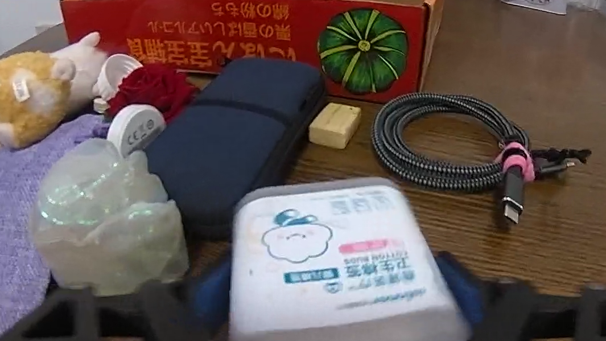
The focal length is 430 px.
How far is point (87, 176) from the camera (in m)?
0.13
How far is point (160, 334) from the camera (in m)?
0.07
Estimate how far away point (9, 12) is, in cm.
113.5
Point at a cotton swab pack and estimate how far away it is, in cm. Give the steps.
Position in the image: (338, 255)
Edges: (231, 282), (445, 280)
Size in pixels = sqrt((445 - 231)**2 + (282 - 280)**2) = 214 px
Actual size ~ 5.4 cm
Depth = focal length * actual size / size in pixels = 430 * 5.4 / 214 = 10.9 cm
